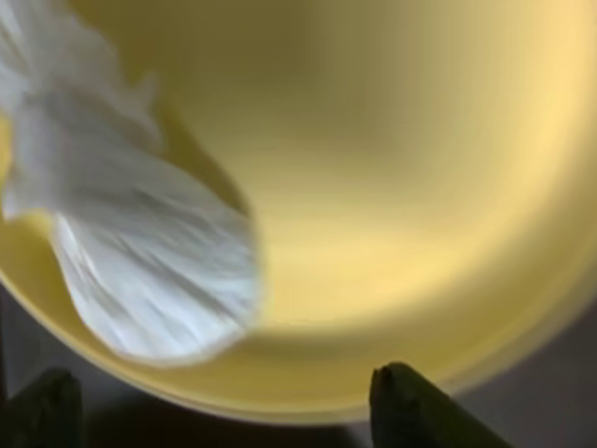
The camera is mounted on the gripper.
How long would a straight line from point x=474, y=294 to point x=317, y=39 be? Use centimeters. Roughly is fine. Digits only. 8
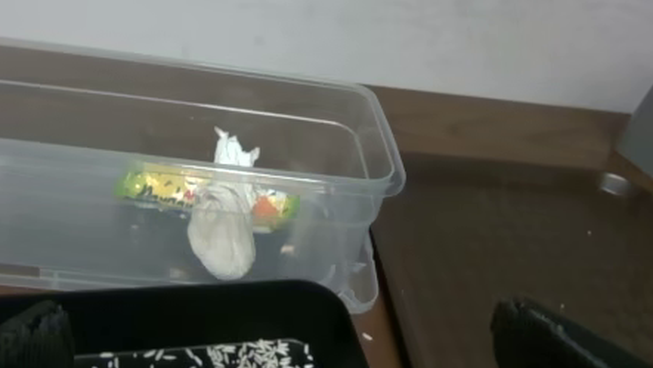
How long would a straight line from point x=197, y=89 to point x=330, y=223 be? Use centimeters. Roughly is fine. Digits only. 16
